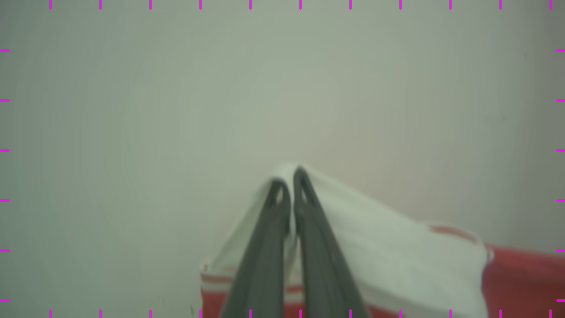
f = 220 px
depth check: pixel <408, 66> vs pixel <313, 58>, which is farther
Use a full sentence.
Of pixel <408, 66> and pixel <313, 58>, the more remote from the camera is pixel <408, 66>.
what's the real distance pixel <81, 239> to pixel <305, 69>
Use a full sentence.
The Euclidean distance from pixel <81, 239> to pixel <305, 69> measures 0.265m.
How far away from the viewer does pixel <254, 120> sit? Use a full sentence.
Pixel <254, 120> is at a depth of 0.210m.
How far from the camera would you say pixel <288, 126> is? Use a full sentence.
In this image, the depth of pixel <288, 126> is roughly 0.222m.
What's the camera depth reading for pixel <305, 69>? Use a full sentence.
The range from the camera to pixel <305, 69> is 0.229m.
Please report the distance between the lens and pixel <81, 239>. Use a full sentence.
Pixel <81, 239> has a depth from the camera of 0.180m.
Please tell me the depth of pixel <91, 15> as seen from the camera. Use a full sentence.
Looking through the camera, pixel <91, 15> is about 0.196m away.
